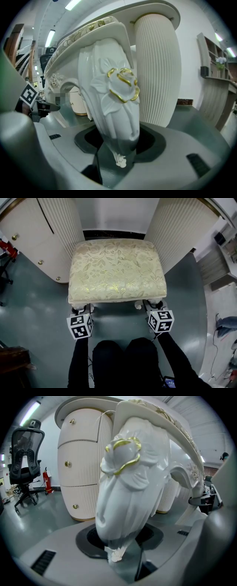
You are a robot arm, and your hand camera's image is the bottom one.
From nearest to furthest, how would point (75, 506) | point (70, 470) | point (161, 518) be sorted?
point (70, 470)
point (75, 506)
point (161, 518)

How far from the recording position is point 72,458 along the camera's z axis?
18.3 cm

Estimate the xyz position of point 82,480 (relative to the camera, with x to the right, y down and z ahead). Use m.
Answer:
(-0.177, -0.050, 0.242)

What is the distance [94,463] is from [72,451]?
11.4 centimetres

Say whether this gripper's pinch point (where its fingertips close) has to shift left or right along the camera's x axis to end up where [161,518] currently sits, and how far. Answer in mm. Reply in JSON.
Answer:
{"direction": "right", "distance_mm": 358}

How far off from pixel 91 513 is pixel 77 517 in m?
0.107

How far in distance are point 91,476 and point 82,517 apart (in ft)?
0.899

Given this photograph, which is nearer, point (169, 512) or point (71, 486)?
point (71, 486)

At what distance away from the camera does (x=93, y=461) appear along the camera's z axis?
22.6 centimetres

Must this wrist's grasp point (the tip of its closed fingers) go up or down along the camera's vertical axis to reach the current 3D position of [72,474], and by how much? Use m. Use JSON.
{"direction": "up", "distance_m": 0.127}

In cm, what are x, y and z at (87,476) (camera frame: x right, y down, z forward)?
(-15.3, -6.6, 24.6)

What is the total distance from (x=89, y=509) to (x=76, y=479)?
189 mm

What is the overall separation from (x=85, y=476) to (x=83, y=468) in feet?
0.120

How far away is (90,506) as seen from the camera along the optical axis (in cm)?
31.2

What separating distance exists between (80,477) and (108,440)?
211 millimetres

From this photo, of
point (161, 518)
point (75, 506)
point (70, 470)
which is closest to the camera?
point (70, 470)

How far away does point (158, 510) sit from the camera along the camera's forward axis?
1.421 ft

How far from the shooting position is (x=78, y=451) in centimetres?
18.1

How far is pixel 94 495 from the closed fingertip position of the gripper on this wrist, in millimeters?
243

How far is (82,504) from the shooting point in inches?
11.26

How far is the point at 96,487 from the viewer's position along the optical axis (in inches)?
11.60

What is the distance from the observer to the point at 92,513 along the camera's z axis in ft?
1.088

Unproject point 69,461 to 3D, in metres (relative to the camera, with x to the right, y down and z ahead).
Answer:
(-0.220, -0.127, 0.185)

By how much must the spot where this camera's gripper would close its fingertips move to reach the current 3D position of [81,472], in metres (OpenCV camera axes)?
(-0.182, -0.138, 0.117)

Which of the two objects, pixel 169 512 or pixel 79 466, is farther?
pixel 169 512

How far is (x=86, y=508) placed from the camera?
301 mm

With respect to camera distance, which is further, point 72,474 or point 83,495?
point 83,495
